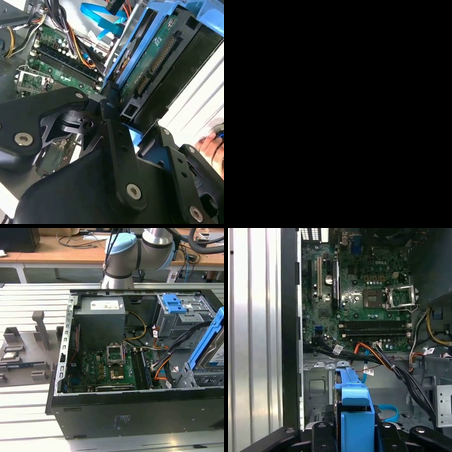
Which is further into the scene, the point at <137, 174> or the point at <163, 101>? Probably the point at <163, 101>.
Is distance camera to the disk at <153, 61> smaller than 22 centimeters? yes
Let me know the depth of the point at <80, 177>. The depth is 7.0 centimeters.
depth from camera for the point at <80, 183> About 6.8 centimeters from the camera.
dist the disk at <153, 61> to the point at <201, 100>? That's roughly 37.0 centimeters.
